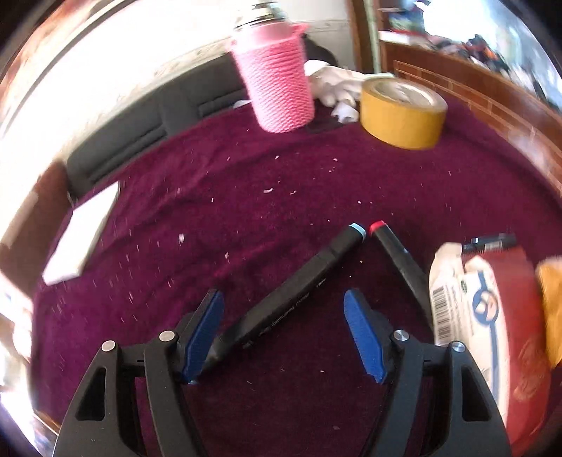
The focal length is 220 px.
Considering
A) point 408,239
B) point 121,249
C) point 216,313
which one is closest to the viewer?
point 216,313

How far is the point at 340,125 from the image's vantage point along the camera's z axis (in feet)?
0.776

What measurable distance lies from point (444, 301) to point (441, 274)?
0.014m

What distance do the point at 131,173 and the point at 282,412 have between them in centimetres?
41.8

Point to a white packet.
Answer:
(466, 309)

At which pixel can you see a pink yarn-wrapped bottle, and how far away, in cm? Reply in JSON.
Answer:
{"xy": [277, 77], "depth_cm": 19.4}

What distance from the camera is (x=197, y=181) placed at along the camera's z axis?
8.98 inches

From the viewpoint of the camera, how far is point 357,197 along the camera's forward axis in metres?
0.164

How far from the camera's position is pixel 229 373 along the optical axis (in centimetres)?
10.6

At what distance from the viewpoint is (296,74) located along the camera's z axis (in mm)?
196

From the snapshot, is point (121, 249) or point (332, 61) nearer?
point (121, 249)

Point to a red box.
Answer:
(516, 316)

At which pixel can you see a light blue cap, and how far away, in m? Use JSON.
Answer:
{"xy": [358, 229], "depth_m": 0.133}

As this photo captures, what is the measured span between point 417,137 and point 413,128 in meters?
0.012

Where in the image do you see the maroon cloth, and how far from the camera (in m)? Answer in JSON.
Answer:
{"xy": [246, 196], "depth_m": 0.193}

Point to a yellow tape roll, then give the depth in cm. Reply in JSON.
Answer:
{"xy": [400, 108], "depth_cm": 16.6}

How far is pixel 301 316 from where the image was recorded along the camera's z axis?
0.120m

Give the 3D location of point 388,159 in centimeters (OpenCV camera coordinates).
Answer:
(10.6, -7.7, 18.5)

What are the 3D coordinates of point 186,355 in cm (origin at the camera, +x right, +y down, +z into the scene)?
(-3.5, 4.3, 6.4)

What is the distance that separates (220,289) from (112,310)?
0.124m

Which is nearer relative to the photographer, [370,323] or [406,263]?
[370,323]

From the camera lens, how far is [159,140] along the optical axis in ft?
3.090

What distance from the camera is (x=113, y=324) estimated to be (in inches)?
5.52
